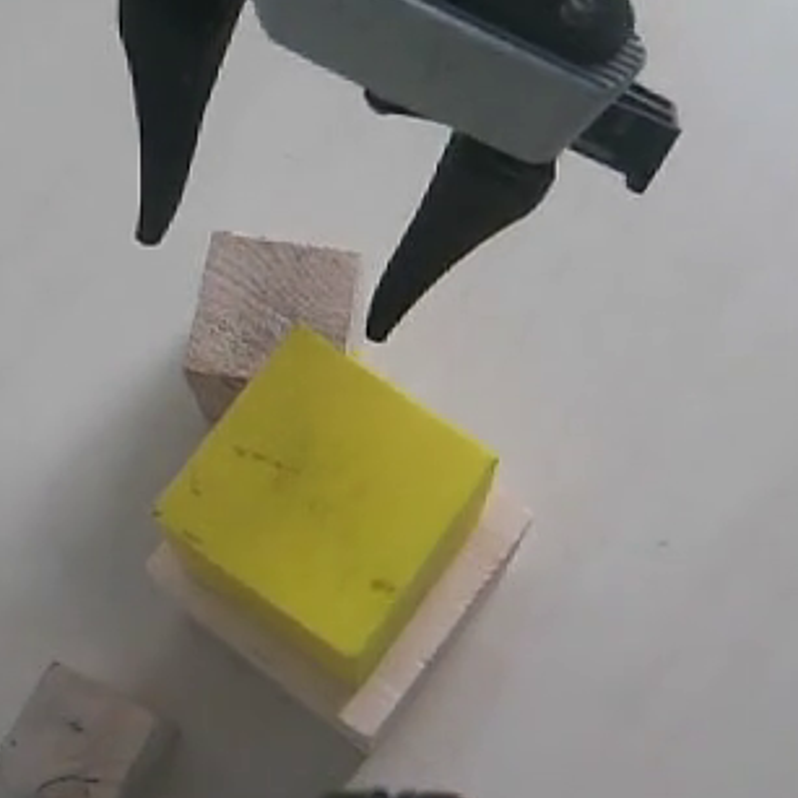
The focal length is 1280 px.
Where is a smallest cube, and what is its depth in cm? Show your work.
Pixel: (87, 747)
Edges: (18, 715), (136, 786)
Size in pixels = sqrt((136 - 18)^2 + (786 - 715)^2) = 138 px
Real size ≈ 4.1 cm
Distance from the camera = focal length * real size / size in pixels = 1280 * 4.1 / 138 = 38.0 cm
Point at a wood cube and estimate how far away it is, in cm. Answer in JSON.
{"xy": [266, 287], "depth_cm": 40.5}
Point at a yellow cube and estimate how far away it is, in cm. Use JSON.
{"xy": [328, 500], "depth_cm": 29.6}
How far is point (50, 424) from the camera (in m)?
0.445
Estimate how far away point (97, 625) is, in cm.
43.0
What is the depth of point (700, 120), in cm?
47.6
